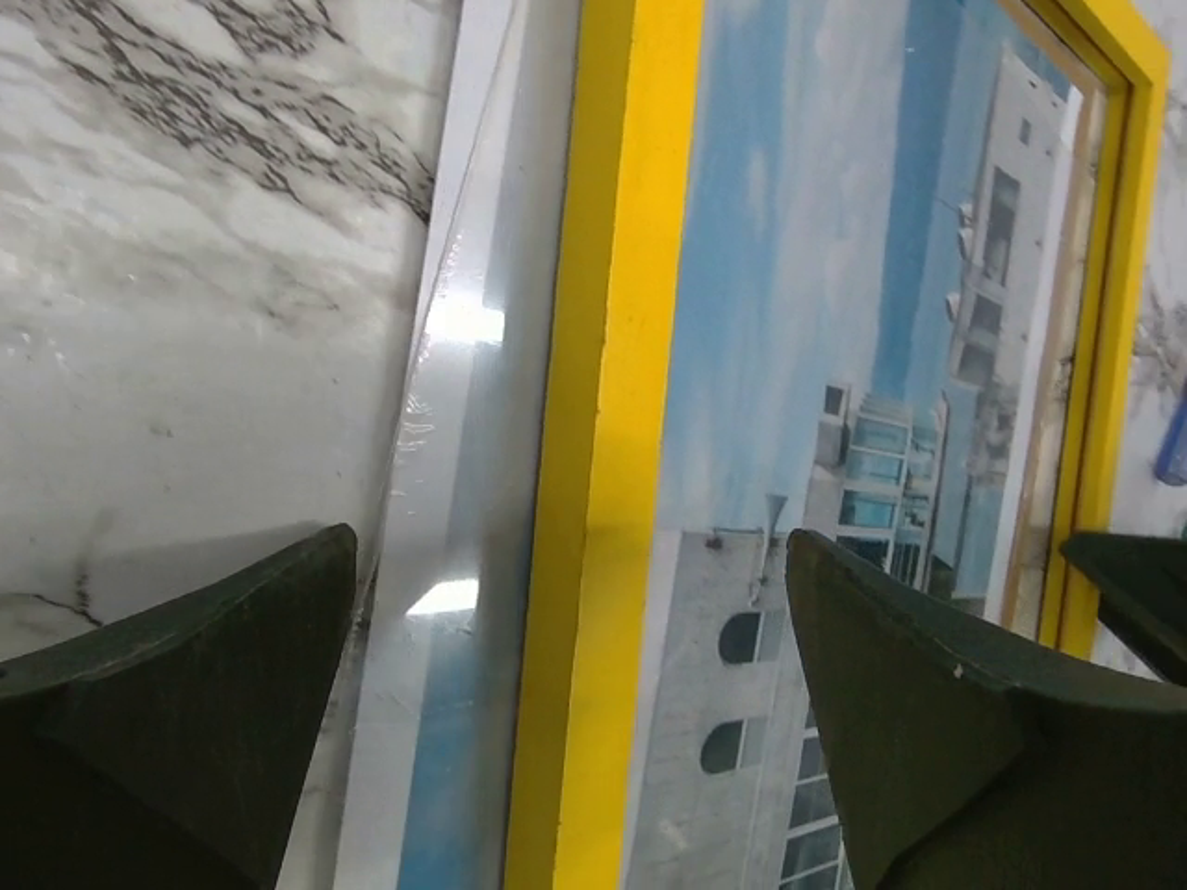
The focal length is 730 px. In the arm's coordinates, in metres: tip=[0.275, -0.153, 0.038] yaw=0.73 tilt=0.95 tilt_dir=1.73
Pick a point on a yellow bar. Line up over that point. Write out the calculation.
Yellow bar: at (640, 45)
Spot straight below the gripper: (491, 520)
Offset right in the image ~ 0.027 m
Offset up in the image ~ 0.108 m
Image right, in the arm's axes = (cos(yaw), sin(yaw)) = (cos(0.73), sin(0.73)) = (0.745, 0.667)
Image up, in the arm's axes = (-sin(yaw), cos(yaw)) = (-0.667, 0.745)
Move = offset right * image right + offset up * image up = 0.027 * (0.745, 0.667) + 0.108 * (-0.667, 0.745) = (-0.052, 0.098) m
Target = tip + move = (0.275, -0.153) + (-0.052, 0.098) = (0.223, -0.055) m
Length of the move = sqrt((-0.052)**2 + 0.098**2) = 0.111 m
Lined up before moving (within 0.02 m)? 0.111 >= 0.02, so no
